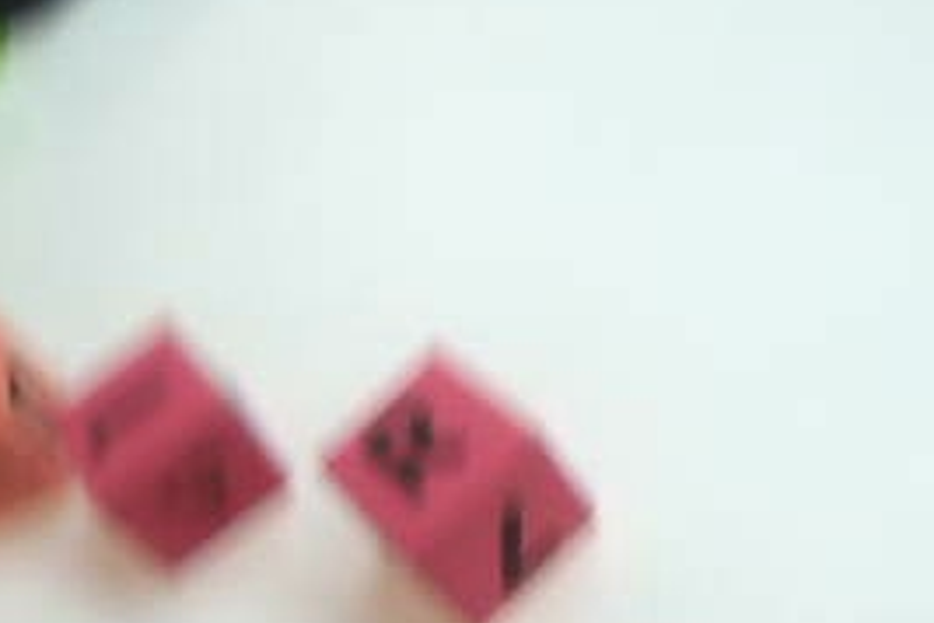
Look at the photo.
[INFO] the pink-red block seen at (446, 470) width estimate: 6.4 cm
